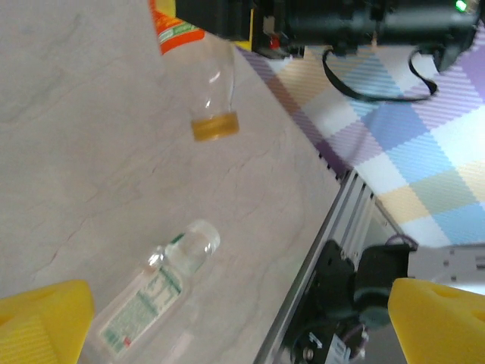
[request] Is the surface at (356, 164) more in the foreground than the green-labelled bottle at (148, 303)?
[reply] No.
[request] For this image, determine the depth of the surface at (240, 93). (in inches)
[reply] Approx. 20.2in.
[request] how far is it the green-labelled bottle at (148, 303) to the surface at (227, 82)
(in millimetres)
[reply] Approx. 190mm.
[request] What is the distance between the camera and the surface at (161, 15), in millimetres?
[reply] Approx. 215mm.
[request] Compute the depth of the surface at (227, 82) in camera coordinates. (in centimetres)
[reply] Approx. 23.5cm.
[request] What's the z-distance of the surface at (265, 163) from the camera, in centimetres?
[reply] Approx. 48.5cm.
